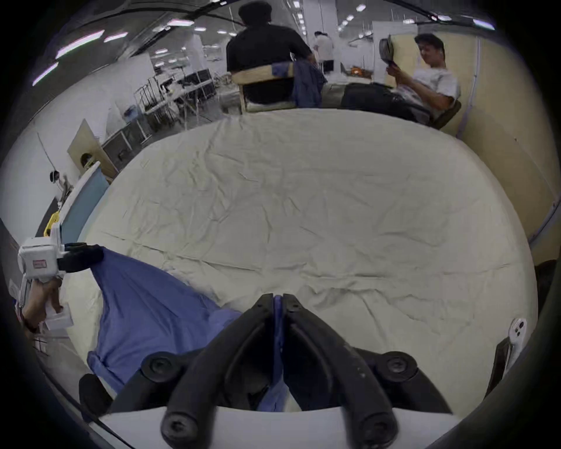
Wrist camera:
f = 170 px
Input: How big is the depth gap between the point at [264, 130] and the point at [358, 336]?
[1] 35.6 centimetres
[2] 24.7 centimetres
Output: 1
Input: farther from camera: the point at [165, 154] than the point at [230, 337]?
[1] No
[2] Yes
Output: 2
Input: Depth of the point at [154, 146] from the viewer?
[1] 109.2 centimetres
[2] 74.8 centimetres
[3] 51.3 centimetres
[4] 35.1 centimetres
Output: 2
